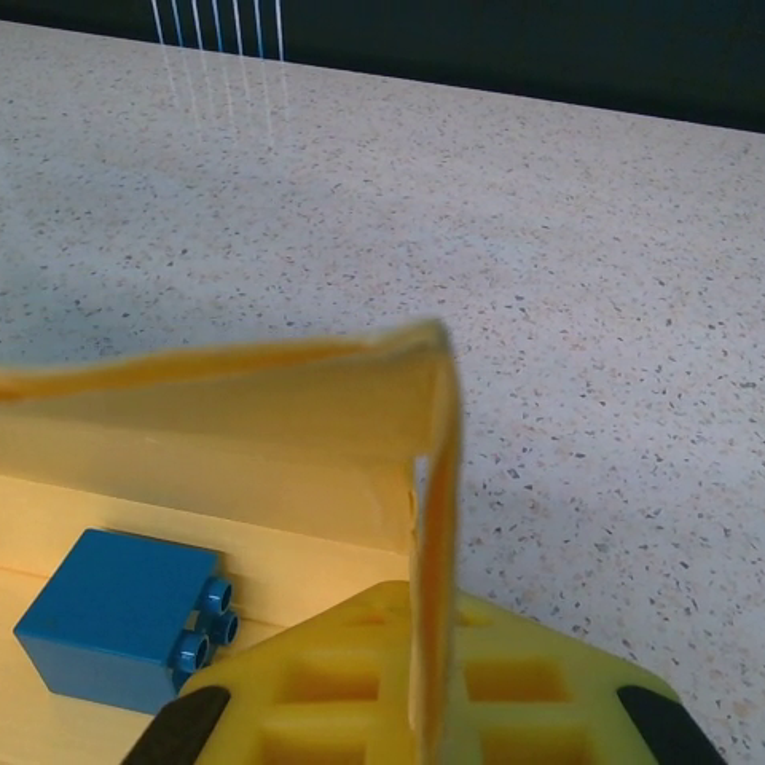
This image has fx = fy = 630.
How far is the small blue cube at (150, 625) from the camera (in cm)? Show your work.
Actual span ~ 4.9 cm
Edge pixels: (34, 601), (228, 642)
Span in the image = sqrt((228 - 34)**2 + (642 - 601)**2) = 198 px
Depth = focal length * actual span / span in the image = 630 * 4.9 / 198 = 15.6 cm
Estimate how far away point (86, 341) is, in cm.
26.7
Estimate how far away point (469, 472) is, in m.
0.231
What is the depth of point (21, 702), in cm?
16.6
